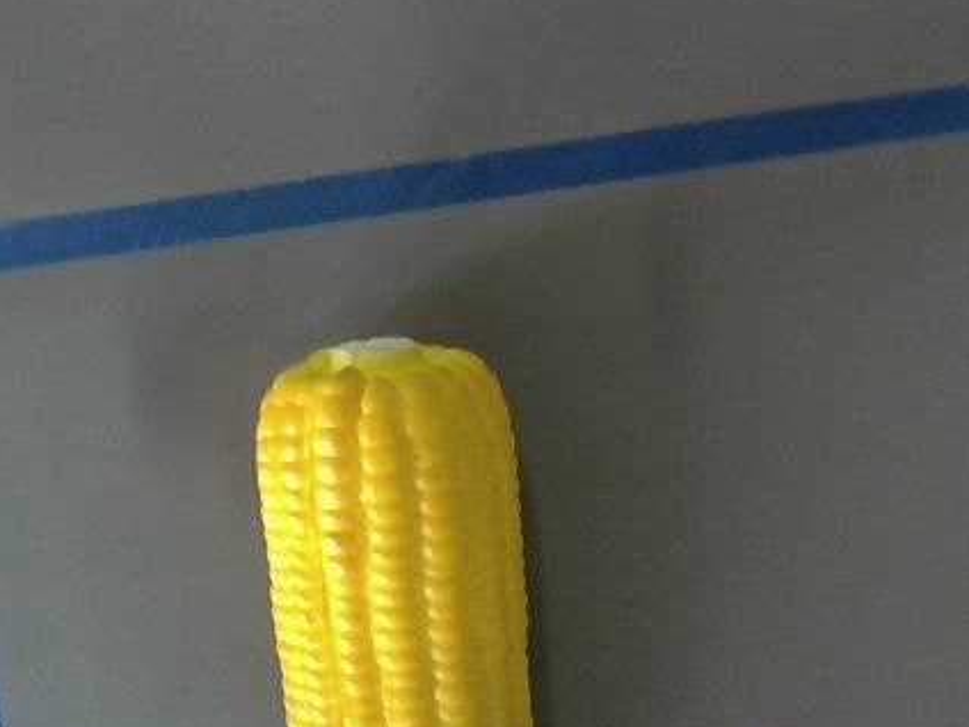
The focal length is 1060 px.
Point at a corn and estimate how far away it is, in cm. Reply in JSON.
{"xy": [385, 446], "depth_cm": 19.0}
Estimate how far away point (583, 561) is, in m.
0.235
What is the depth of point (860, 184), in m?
0.221
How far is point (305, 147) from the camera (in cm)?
21.9
